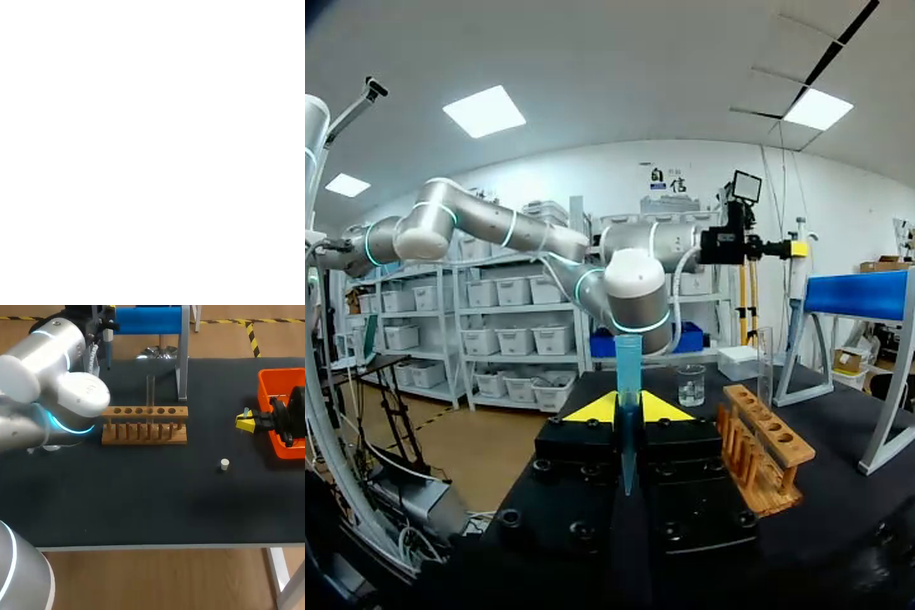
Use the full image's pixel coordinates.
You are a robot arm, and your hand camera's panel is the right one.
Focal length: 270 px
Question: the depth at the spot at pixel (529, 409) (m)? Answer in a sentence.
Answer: The estimated depth of the spot at pixel (529, 409) from the camera is 2.25 m.

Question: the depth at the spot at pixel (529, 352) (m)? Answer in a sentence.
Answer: The estimated depth of the spot at pixel (529, 352) from the camera is 2.17 m.

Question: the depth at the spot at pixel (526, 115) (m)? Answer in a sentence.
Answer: The estimated depth of the spot at pixel (526, 115) from the camera is 1.90 m.

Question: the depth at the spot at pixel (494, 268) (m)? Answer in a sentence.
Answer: The estimated depth of the spot at pixel (494, 268) from the camera is 2.58 m.

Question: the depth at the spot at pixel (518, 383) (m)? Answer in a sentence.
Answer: The estimated depth of the spot at pixel (518, 383) from the camera is 2.11 m.

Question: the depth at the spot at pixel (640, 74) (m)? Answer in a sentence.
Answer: The estimated depth of the spot at pixel (640, 74) from the camera is 1.48 m.

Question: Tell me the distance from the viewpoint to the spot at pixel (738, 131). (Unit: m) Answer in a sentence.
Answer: The range from the camera to the spot at pixel (738, 131) is 2.15 m.

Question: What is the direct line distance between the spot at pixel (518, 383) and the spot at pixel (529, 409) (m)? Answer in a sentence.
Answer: The spot at pixel (529, 409) lies at a distance from the spot at pixel (518, 383) of about 0.33 m.

